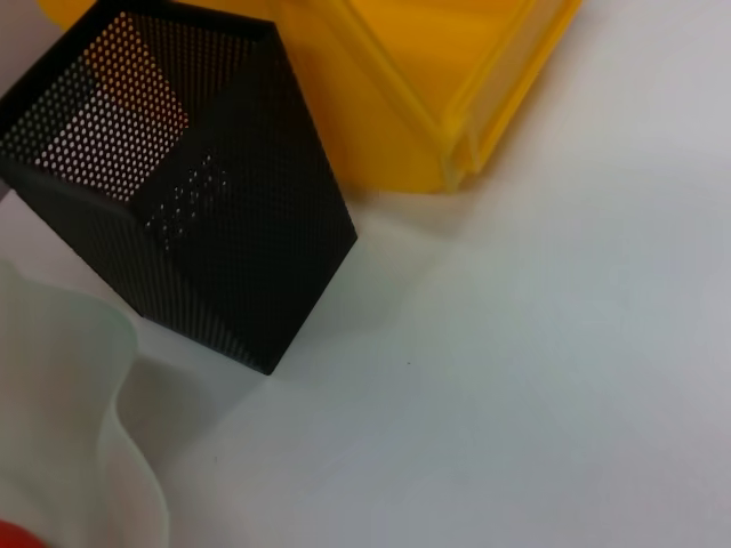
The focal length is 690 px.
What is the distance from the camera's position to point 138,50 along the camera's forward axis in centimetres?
24.8

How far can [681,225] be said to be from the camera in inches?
10.27

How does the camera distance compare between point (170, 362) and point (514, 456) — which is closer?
point (514, 456)

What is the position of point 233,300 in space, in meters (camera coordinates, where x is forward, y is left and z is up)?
(0.228, 0.041, -0.008)

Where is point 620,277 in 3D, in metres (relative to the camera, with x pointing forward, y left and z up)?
(0.255, -0.096, 0.000)

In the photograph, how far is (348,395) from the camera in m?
0.254

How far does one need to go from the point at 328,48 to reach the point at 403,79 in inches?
1.06

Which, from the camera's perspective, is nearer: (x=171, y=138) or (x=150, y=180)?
(x=150, y=180)

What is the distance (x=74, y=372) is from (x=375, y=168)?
136mm

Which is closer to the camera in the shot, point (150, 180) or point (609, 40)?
point (150, 180)

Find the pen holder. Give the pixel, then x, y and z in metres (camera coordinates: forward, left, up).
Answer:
[171,195], at (0.189, 0.050, 0.022)

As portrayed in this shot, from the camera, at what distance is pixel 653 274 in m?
0.253

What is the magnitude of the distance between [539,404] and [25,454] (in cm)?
19.3

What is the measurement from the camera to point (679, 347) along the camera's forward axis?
0.236 m

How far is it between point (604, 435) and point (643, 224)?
3.38 inches

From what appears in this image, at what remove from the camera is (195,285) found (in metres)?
0.211

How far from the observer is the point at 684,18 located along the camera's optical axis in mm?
317

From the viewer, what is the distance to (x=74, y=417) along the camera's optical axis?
257 mm
